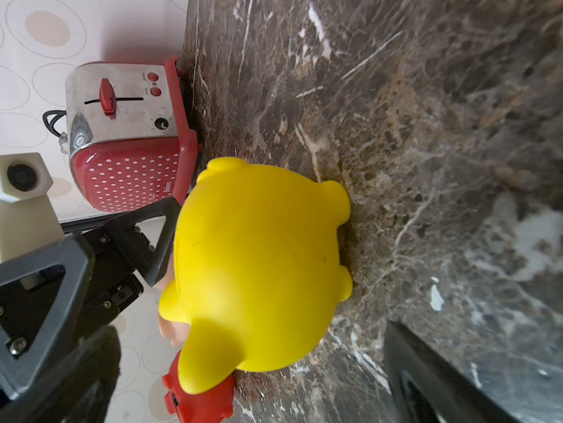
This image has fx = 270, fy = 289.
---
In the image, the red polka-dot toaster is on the left.
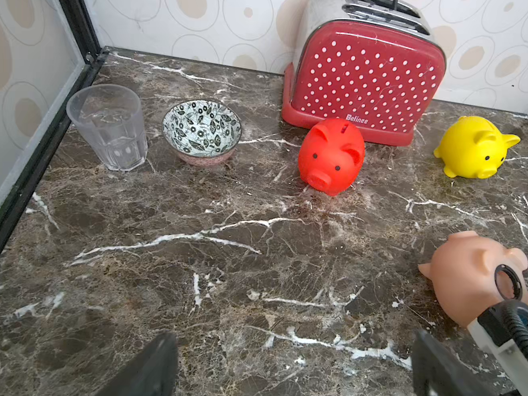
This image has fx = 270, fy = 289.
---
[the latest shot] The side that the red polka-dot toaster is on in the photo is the right.
